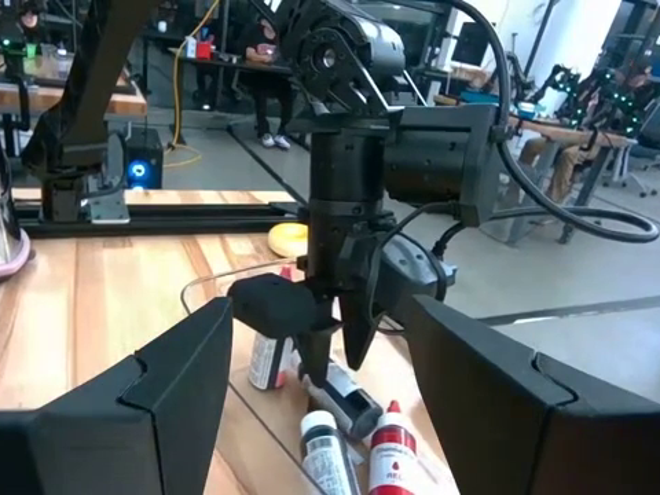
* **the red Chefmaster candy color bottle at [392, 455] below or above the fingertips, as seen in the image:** Below
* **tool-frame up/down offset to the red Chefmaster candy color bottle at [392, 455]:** Down by 20.3 centimetres
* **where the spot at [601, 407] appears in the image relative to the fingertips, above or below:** Below
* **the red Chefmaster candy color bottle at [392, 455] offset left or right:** Right by 6.7 centimetres
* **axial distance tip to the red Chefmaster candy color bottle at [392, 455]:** 15.8 centimetres
